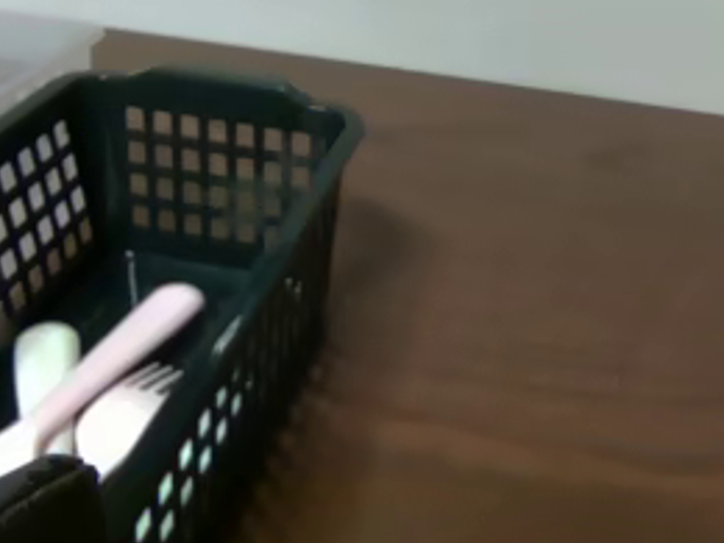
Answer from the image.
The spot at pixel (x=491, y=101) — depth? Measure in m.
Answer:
By my estimate, the spot at pixel (x=491, y=101) is 0.59 m from the camera.
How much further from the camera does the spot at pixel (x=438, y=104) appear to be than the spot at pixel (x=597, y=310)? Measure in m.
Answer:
Seen from the camera, the spot at pixel (x=438, y=104) lies further off than the spot at pixel (x=597, y=310) by about 0.18 m.
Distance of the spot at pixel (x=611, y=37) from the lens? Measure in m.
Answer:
Looking through the camera, the spot at pixel (x=611, y=37) is about 0.56 m away.
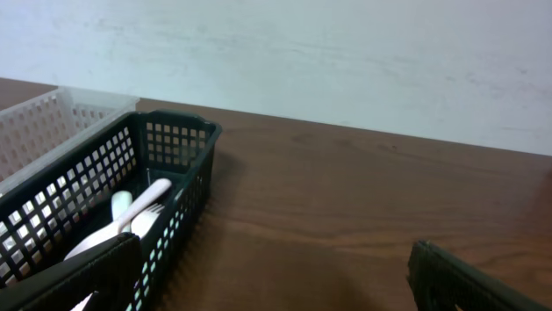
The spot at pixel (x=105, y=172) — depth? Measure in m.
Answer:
By my estimate, the spot at pixel (x=105, y=172) is 0.33 m from the camera.
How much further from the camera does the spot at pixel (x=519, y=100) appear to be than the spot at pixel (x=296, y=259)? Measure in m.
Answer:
Seen from the camera, the spot at pixel (x=519, y=100) lies further off than the spot at pixel (x=296, y=259) by about 0.25 m.
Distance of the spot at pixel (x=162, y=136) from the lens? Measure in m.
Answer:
Looking through the camera, the spot at pixel (x=162, y=136) is about 0.38 m away.
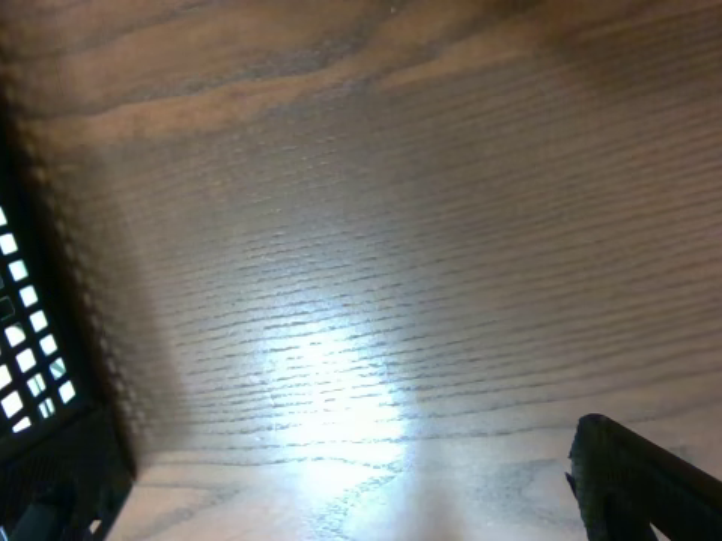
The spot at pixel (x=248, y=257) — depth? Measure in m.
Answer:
By my estimate, the spot at pixel (x=248, y=257) is 0.22 m from the camera.
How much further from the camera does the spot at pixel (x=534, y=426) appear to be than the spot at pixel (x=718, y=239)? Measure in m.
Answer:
Seen from the camera, the spot at pixel (x=534, y=426) lies further off than the spot at pixel (x=718, y=239) by about 0.03 m.
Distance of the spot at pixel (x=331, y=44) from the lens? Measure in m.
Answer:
Looking through the camera, the spot at pixel (x=331, y=44) is about 0.19 m away.
